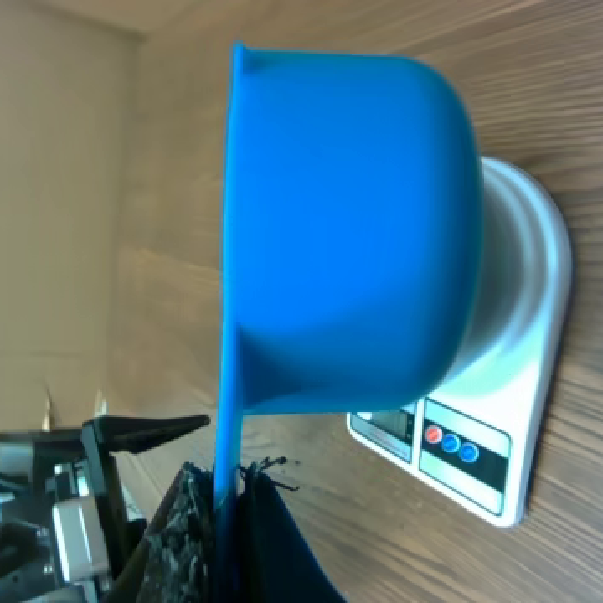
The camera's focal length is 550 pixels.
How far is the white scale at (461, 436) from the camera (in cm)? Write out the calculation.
True size ≈ 19.2 cm
Opposite edges: (426, 482), (563, 221)
Apparent size = √((563 - 426)² + (482 - 221)²) = 295 px
Distance from the camera = focal length × true size / apparent size = 550 × 19.2 / 295 = 35.8 cm
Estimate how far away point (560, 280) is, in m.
0.296
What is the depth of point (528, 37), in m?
0.337
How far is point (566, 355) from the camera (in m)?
0.310
